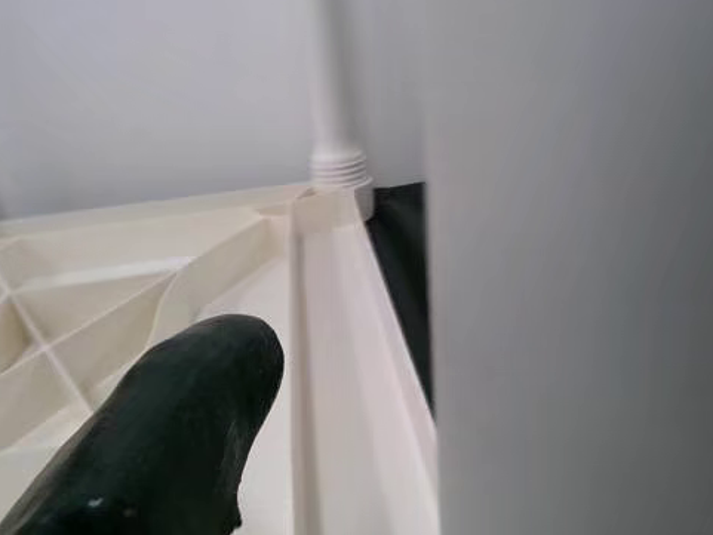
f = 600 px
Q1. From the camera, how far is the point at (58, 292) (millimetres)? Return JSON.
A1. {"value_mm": 427}

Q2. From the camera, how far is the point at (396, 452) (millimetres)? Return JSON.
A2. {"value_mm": 256}

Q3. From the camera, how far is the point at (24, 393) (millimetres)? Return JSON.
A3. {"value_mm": 323}

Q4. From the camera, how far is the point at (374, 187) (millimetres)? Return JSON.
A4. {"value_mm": 555}

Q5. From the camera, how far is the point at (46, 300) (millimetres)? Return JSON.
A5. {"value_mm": 423}

